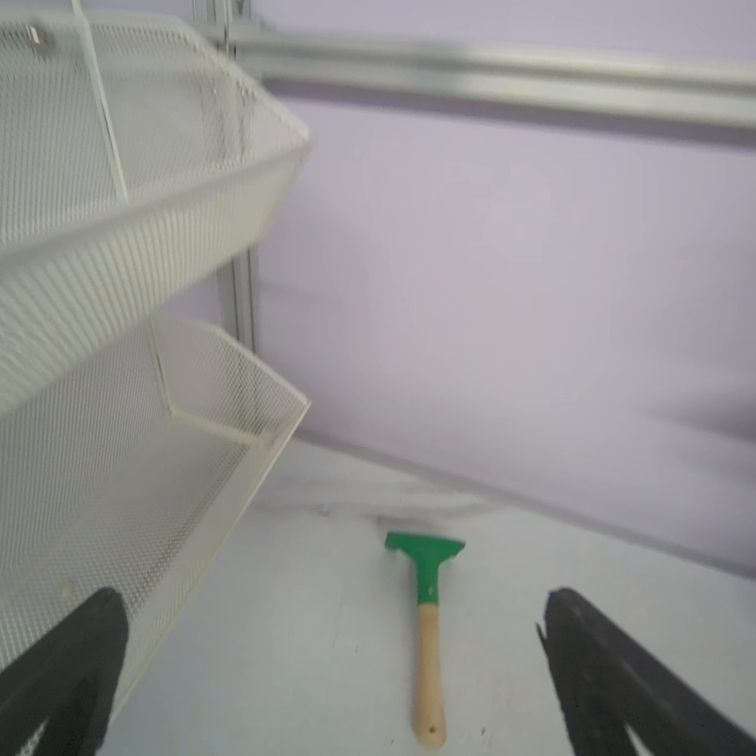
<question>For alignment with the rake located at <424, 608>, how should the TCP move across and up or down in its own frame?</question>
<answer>0.073 m right, 0.244 m down</answer>
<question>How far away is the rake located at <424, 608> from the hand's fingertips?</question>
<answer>0.310 m</answer>
